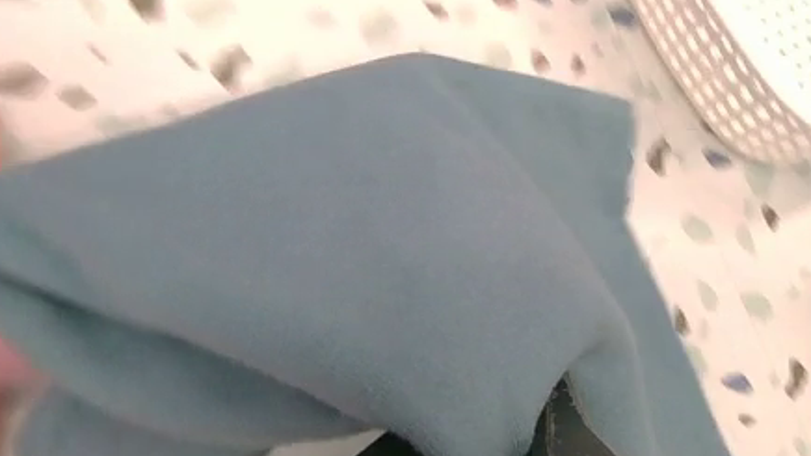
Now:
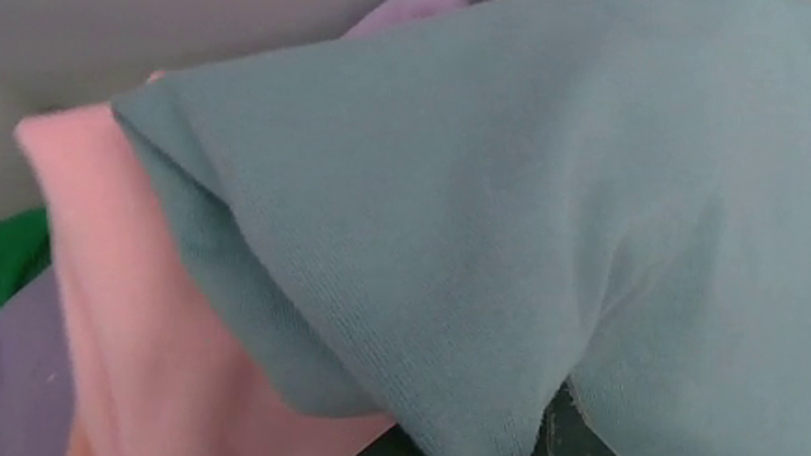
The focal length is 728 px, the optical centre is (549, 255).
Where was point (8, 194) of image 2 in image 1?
out of view
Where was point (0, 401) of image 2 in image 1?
out of view
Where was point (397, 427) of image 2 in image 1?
on the gripper
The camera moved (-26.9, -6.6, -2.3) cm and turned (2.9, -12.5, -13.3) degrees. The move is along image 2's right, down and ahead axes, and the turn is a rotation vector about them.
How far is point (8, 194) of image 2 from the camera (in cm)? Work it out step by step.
Match in image 1: out of view, so can't triangulate
Depth ~ 26.9 cm
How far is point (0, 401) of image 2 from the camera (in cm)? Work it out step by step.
Match in image 1: out of view, so can't triangulate
Depth ~ 22.1 cm
